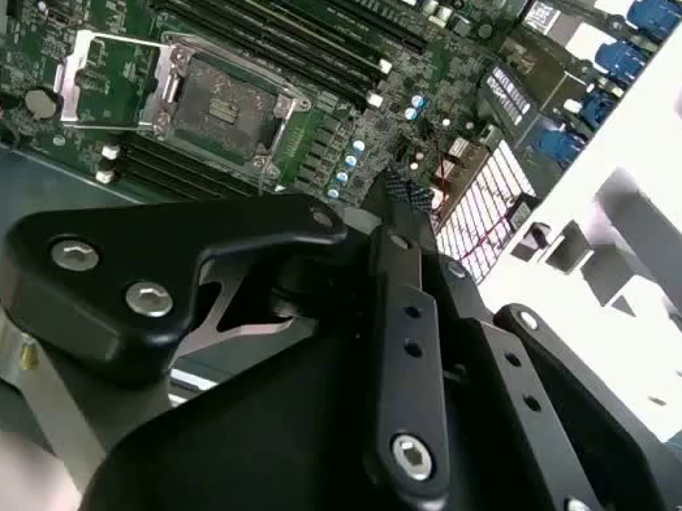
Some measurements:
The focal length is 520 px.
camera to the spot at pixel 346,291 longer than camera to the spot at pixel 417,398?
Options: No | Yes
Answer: Yes
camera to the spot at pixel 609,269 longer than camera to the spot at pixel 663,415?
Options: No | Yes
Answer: No
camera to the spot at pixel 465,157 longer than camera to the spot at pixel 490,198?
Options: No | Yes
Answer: Yes
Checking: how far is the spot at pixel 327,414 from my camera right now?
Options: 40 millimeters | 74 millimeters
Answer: 74 millimeters
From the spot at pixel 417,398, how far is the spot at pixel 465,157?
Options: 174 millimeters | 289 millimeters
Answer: 289 millimeters
